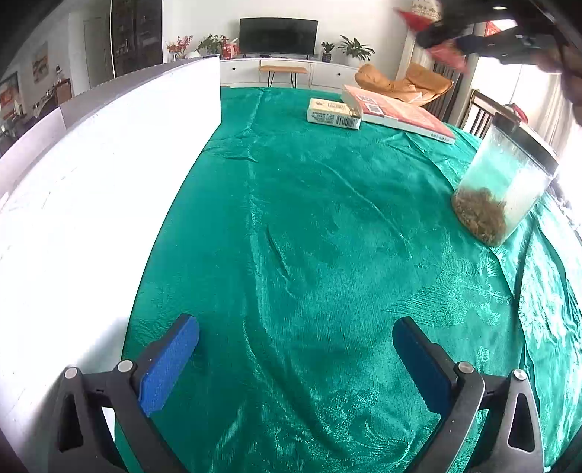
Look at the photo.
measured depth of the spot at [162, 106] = 13.3 centimetres
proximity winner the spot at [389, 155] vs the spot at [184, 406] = The spot at [184, 406]
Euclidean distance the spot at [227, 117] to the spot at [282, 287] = 27.9 centimetres
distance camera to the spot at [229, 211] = 18.3 centimetres
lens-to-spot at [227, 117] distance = 30.2 centimetres
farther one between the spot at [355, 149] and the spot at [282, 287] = The spot at [355, 149]
